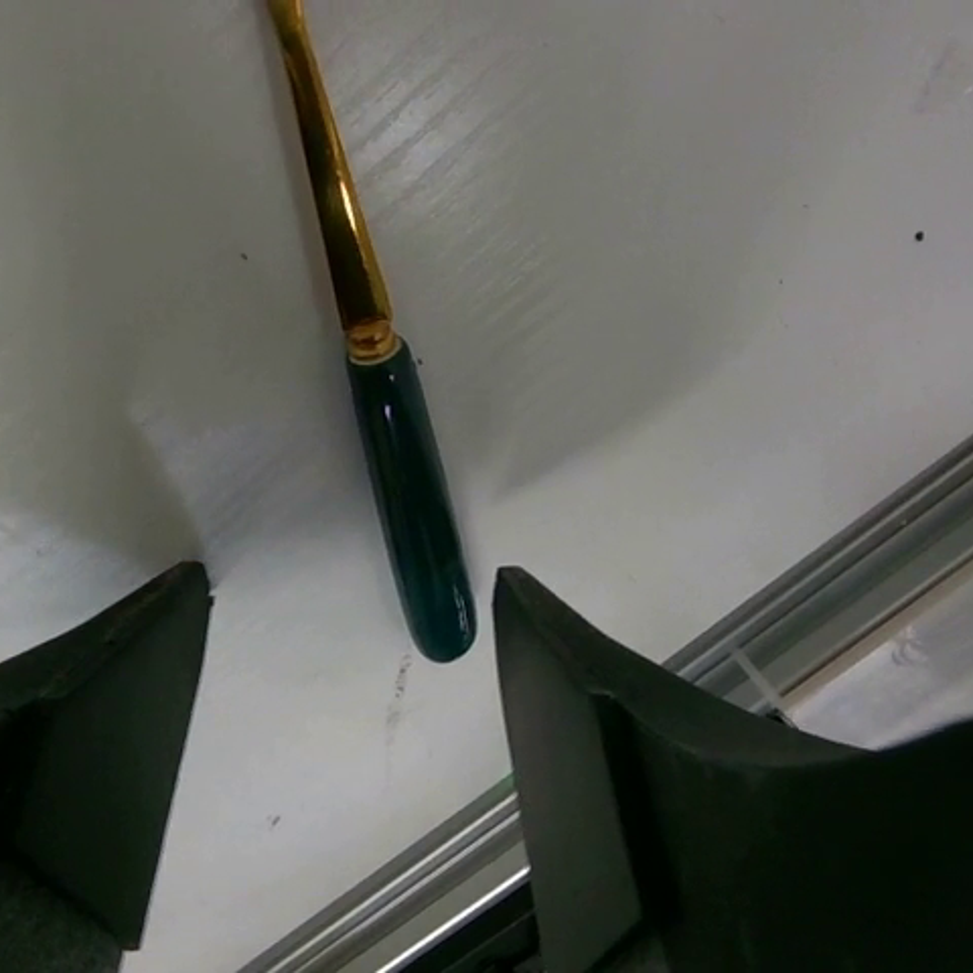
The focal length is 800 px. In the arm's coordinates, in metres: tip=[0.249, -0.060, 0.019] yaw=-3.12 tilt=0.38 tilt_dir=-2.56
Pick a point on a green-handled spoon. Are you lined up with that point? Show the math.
Green-handled spoon: at (408, 477)
Where the gripper would land: (331, 543)
Gap right in the image ≈ 0.012 m
Gap up in the image ≈ 0.022 m
Image right, in the arm's axes = (cos(yaw), sin(yaw)) = (cos(-3.12), sin(-3.12)) = (-1.000, -0.022)
Image up, in the arm's axes = (-sin(yaw), cos(yaw)) = (0.022, -1.000)
Move = gap right × image right + gap up × image up = 0.012 × (-1.000, -0.022) + 0.022 × (0.022, -1.000) = (-0.012, -0.022) m
Target = tip + move = (0.249, -0.060) + (-0.012, -0.022) = (0.237, -0.082) m
Distance to move = √((-0.012)² + (-0.022)²) = 0.025 m
Lined up (within 0.02 m)? 0.025 ≥ 0.02, so no
